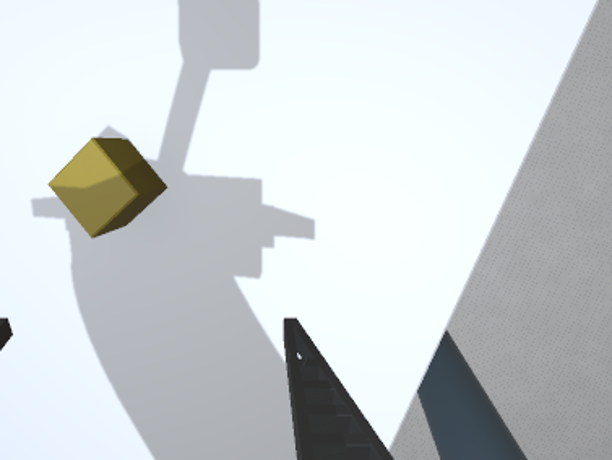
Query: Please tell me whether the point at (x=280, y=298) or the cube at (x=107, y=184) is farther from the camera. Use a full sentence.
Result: Looking at the point at (x=280, y=298) and the cube at (x=107, y=184), the one further back is the point at (x=280, y=298).
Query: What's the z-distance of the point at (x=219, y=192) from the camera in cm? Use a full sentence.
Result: The point at (x=219, y=192) lies at roughly 25.3 centimeters from the camera.
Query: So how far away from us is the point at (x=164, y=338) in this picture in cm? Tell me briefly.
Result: The point at (x=164, y=338) is at a depth of 27.9 centimeters.
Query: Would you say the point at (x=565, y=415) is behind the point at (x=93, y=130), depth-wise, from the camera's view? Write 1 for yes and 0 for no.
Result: 1
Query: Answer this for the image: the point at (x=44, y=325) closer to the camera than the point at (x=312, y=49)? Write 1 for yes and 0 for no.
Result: 0
